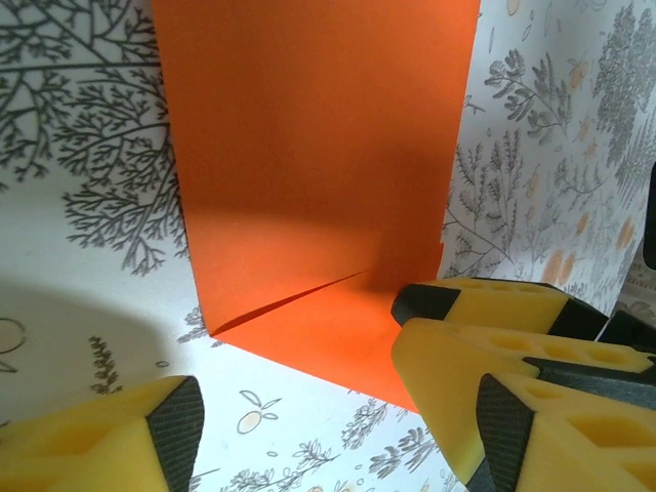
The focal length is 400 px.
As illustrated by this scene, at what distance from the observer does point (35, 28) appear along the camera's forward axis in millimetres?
63

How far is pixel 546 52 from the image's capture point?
0.605 ft

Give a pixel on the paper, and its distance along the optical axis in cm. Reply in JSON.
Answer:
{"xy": [319, 174], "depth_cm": 11.0}

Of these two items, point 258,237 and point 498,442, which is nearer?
point 498,442

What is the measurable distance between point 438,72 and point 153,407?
126mm

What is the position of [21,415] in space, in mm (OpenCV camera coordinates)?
(-62, 34, 79)

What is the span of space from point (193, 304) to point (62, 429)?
0.04 metres

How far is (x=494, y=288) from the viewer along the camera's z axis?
0.16m

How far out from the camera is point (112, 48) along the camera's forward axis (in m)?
0.07

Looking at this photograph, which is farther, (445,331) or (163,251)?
(445,331)

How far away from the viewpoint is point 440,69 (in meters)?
0.13

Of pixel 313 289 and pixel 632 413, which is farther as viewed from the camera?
pixel 313 289

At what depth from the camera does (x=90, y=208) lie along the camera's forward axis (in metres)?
0.08

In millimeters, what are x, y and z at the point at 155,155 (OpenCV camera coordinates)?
(-36, -19, 81)

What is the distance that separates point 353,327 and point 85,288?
0.289ft

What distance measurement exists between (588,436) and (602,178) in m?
0.31

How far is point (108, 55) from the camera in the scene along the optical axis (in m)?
0.07

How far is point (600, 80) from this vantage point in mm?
243
